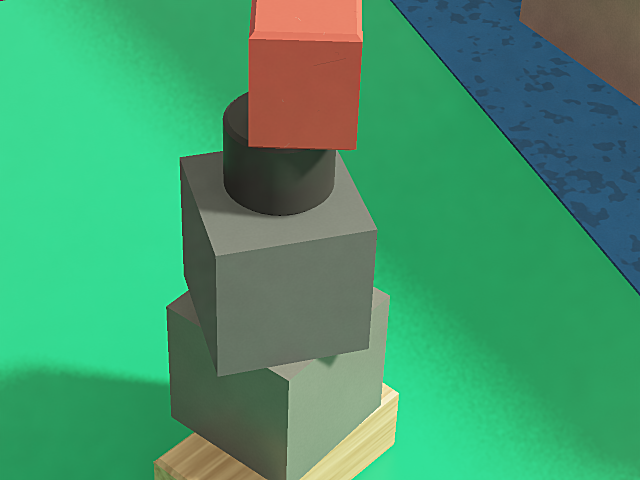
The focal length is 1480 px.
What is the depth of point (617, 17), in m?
0.630
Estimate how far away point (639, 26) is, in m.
0.621
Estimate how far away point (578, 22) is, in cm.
65.3
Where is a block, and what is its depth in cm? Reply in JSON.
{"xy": [304, 73], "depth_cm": 35.8}
